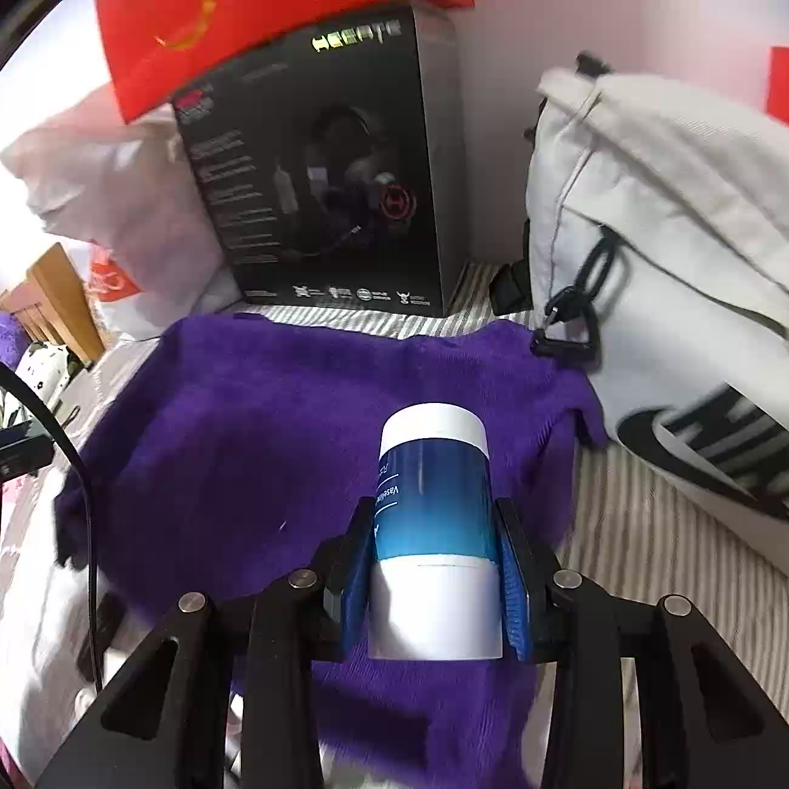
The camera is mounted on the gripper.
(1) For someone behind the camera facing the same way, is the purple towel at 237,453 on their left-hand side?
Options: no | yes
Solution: yes
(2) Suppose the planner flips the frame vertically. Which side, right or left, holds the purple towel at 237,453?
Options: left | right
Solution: left
